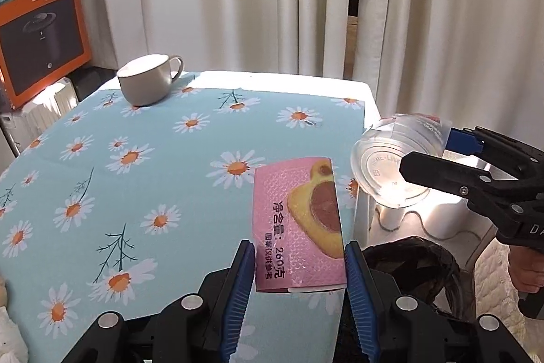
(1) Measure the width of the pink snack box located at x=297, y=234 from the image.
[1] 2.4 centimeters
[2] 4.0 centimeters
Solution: 2
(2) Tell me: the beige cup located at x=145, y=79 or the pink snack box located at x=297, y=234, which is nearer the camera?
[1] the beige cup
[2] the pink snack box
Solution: 2
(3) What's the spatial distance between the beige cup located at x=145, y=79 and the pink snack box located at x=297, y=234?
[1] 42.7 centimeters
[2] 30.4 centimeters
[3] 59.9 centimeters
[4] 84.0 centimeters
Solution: 1
